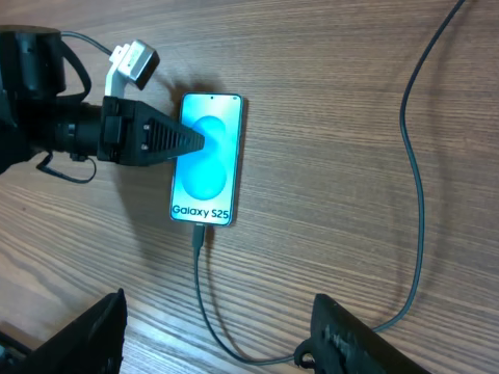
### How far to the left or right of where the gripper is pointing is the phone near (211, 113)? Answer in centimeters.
left: 1.0 centimetres

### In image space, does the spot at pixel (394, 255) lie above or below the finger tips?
above

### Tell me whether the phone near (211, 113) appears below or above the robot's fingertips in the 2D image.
above

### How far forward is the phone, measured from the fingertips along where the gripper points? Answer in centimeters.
around 30.6 centimetres

